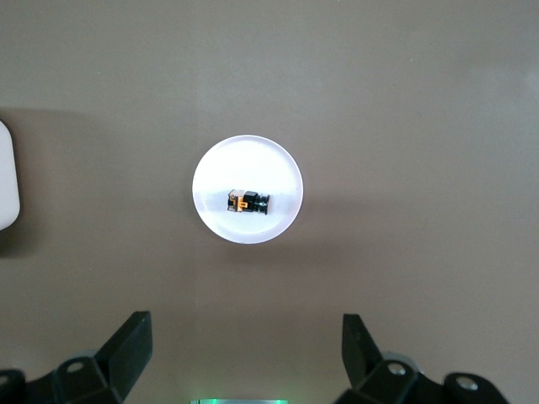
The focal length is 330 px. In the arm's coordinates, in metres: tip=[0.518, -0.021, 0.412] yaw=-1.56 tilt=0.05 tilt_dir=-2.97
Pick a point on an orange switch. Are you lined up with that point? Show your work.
Orange switch: pixel (247, 202)
Where the gripper would land: (260, 202)
Error right in the image ~ -0.022 m
Error up in the image ~ 0.001 m
Image right, in the arm's axes = (cos(yaw), sin(yaw)) = (cos(-1.56), sin(-1.56)) = (0.011, -1.000)
Image up, in the arm's axes = (-sin(yaw), cos(yaw)) = (1.000, 0.011)
Move = error right * image right + error up * image up = -0.022 * (0.011, -1.000) + 0.001 * (1.000, 0.011) = (0.001, 0.022) m
Target = tip + move = (0.518, -0.021) + (0.001, 0.022) = (0.519, 0.001) m
Distance to move = sqrt(0.001**2 + 0.022**2) = 0.022 m
Lined up (within 0.02 m)? 0.022 >= 0.02, so no
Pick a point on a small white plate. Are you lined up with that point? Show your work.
Small white plate: pixel (253, 164)
Where the gripper would land: (260, 202)
Error right in the image ~ -0.012 m
Error up in the image ~ 0.060 m
Image right, in the arm's axes = (cos(yaw), sin(yaw)) = (cos(-1.56), sin(-1.56)) = (0.011, -1.000)
Image up, in the arm's axes = (-sin(yaw), cos(yaw)) = (1.000, 0.011)
Move = error right * image right + error up * image up = -0.012 * (0.011, -1.000) + 0.060 * (1.000, 0.011) = (0.060, 0.013) m
Target = tip + move = (0.518, -0.021) + (0.060, 0.013) = (0.578, -0.008) m
Distance to move = sqrt(0.060**2 + 0.013**2) = 0.061 m
Lined up (within 0.02 m)? 0.061 >= 0.02, so no
